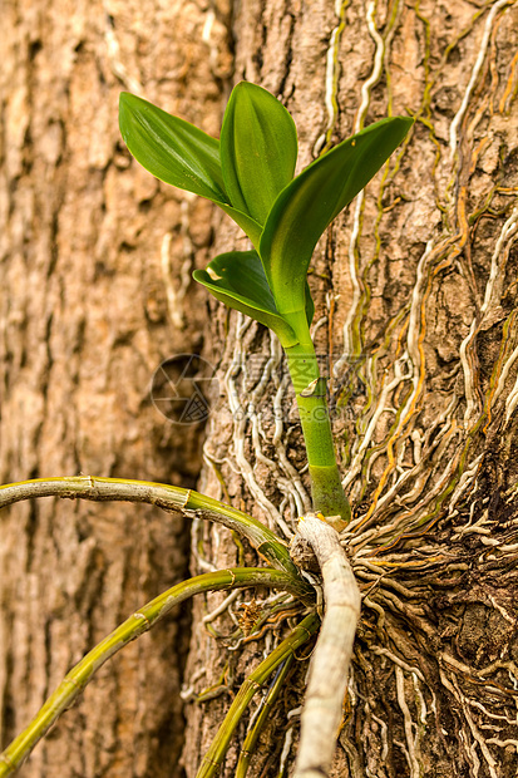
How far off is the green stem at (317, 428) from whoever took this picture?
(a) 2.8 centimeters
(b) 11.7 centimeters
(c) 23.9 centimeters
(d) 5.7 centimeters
(c)

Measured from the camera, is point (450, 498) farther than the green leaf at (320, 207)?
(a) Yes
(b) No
(a)

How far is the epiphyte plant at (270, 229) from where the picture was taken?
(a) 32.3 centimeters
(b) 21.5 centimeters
(b)

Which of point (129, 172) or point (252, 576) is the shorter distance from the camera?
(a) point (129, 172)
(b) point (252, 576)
(b)

